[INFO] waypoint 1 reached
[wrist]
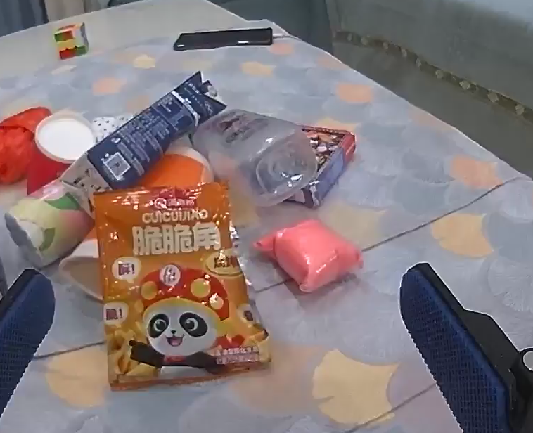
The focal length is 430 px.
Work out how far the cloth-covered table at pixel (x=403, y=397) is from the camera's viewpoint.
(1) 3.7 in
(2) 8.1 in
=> (2)
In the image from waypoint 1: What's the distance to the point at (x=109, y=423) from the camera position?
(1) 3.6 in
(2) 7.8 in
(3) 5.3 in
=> (2)
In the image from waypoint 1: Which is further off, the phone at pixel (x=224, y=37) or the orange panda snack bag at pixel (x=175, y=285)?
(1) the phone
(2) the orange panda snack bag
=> (1)
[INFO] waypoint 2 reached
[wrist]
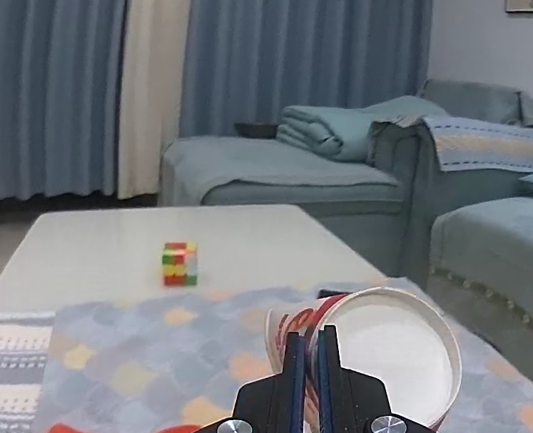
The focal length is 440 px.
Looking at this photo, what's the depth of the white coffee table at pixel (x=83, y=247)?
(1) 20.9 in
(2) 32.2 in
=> (2)
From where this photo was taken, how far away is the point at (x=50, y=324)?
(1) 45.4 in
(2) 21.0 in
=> (2)
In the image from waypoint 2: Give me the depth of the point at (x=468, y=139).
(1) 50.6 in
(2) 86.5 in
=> (1)
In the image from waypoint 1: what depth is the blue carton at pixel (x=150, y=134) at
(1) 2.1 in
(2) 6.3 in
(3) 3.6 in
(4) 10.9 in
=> (4)
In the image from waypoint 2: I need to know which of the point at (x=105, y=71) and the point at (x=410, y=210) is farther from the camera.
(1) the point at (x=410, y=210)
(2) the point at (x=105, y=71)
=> (2)
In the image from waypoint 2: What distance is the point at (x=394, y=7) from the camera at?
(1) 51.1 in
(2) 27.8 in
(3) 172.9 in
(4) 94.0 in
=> (4)
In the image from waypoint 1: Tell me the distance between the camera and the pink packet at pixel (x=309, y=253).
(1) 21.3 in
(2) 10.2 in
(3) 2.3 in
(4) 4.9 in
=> (2)
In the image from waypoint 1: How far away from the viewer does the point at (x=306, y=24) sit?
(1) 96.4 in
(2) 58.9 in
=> (2)
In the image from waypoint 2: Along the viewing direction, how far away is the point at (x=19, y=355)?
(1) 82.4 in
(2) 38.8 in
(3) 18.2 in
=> (3)
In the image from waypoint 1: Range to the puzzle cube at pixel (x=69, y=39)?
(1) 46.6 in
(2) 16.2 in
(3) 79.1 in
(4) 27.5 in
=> (4)
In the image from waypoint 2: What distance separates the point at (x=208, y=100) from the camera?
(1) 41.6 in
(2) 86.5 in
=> (2)
